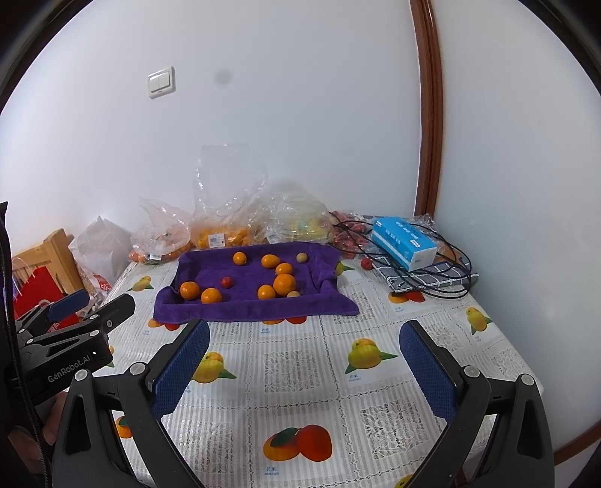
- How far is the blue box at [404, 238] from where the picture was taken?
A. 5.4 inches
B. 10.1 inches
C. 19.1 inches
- C. 19.1 inches
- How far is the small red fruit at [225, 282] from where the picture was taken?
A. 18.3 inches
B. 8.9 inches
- A. 18.3 inches
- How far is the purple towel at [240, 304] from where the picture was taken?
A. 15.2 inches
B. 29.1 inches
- A. 15.2 inches
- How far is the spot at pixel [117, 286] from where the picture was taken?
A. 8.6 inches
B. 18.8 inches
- B. 18.8 inches
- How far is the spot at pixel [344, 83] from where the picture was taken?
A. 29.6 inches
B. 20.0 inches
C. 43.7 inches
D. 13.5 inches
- B. 20.0 inches
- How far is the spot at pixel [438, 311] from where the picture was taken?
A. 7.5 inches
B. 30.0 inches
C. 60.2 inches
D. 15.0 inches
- D. 15.0 inches
